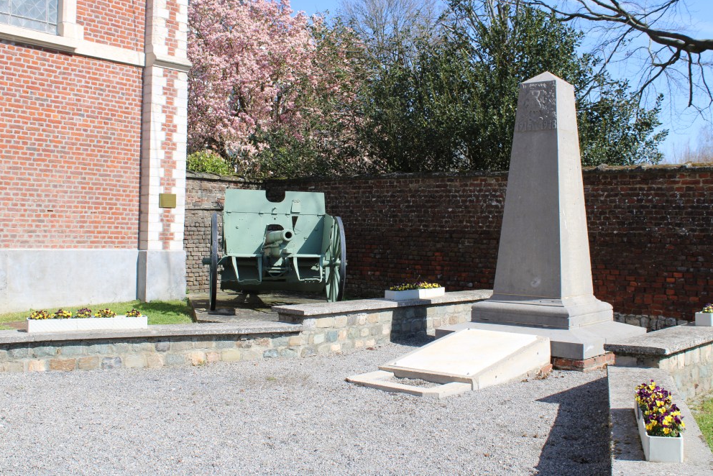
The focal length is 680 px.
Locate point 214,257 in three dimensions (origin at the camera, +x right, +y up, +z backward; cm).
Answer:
(-184, -26, -886)

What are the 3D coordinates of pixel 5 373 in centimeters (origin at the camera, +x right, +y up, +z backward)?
(-288, -111, -561)

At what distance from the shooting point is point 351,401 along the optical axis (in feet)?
17.0

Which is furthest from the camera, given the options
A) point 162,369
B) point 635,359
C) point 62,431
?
point 162,369

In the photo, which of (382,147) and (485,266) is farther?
(382,147)

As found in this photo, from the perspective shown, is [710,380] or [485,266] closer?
[710,380]

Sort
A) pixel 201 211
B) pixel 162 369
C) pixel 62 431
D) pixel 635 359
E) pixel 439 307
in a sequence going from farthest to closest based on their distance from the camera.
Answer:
pixel 201 211 → pixel 439 307 → pixel 162 369 → pixel 635 359 → pixel 62 431

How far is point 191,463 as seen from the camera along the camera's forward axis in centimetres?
375

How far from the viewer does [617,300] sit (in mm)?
9528

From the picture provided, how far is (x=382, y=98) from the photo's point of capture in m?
14.6

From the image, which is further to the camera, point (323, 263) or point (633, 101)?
point (633, 101)

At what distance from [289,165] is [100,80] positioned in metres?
6.00

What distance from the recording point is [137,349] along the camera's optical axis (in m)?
6.12

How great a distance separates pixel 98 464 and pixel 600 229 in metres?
7.77

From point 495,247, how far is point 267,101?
12.4 metres

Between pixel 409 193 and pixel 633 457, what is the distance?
877 centimetres

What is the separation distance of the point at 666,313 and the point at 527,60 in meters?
6.30

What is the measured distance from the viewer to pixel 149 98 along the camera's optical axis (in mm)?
10791

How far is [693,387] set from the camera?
19.4 feet

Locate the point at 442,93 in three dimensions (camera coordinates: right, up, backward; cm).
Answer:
(174, 294, -1386)

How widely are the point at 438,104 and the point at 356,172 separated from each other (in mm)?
3079

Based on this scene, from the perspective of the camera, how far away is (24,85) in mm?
9707

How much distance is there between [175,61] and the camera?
1102 cm
